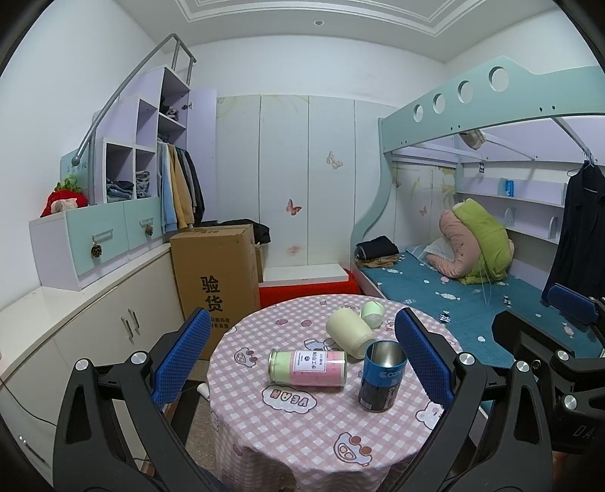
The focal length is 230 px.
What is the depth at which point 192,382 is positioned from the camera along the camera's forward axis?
1092 mm

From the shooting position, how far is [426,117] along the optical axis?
3.621 ft

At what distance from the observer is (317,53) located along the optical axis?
1.590m

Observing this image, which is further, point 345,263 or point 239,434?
point 345,263

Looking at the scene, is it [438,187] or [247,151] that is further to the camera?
[438,187]

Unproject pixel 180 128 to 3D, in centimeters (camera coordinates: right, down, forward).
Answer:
(-97.9, -91.9, 151.1)

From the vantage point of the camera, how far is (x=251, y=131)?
5.570 feet

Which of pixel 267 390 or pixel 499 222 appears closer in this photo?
pixel 267 390

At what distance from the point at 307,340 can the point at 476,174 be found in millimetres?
2178

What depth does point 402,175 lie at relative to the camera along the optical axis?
1.891 metres

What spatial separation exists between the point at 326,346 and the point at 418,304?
2.922 feet

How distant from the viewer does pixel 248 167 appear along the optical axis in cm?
176.2

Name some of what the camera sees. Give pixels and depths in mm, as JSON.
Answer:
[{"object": "loose checked tablecloth", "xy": [287, 435], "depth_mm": 258}]

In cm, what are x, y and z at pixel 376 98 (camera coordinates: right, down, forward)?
(67.1, -131.5, 174.2)

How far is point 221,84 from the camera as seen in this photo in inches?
61.69

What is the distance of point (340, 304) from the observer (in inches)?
26.63

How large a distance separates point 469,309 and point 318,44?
2409mm

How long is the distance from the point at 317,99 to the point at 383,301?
5.679 feet
